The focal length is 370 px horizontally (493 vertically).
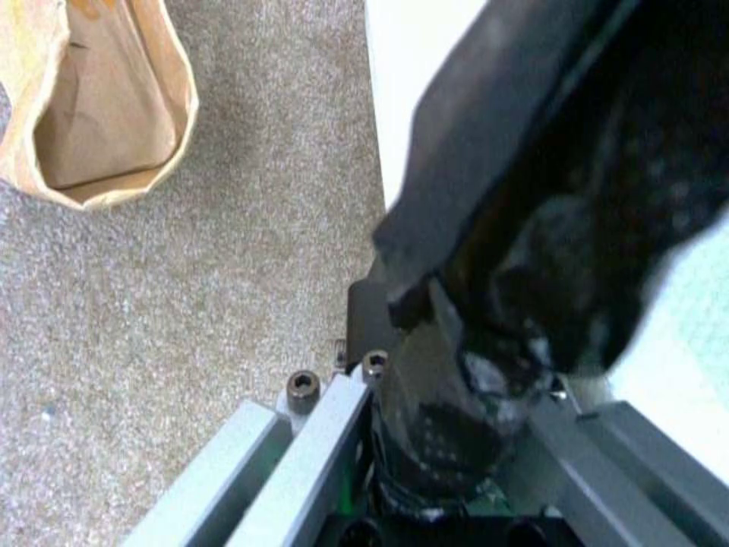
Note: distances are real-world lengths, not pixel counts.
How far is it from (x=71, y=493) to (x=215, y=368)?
9.5cm

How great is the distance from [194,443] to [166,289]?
7.8 centimetres

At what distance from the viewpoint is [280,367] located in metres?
0.263

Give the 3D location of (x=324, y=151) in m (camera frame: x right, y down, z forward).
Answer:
(-0.030, -0.067, 0.274)

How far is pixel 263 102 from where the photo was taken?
0.260 metres

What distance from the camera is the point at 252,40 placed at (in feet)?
0.845

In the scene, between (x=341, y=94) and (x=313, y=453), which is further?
(x=341, y=94)

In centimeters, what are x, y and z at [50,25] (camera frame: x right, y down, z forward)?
(-15.0, -8.8, 17.5)

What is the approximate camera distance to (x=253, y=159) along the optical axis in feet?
0.846

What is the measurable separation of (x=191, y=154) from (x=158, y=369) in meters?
0.107

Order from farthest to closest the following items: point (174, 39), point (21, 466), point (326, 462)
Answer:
point (21, 466) → point (174, 39) → point (326, 462)

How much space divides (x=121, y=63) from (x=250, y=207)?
9.8 cm

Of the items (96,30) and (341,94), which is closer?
(96,30)

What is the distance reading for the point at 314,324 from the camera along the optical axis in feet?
0.892

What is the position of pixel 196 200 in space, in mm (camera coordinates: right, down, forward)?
(-112, -36, 245)

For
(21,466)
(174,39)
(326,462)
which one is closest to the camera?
(326,462)

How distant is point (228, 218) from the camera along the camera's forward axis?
25.2cm

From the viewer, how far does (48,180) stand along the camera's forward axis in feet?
0.665

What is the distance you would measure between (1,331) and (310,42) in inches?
9.21

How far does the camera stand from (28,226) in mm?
214

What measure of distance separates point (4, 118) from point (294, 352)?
198 millimetres

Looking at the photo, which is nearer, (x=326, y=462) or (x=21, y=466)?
(x=326, y=462)

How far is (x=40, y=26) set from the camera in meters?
0.184
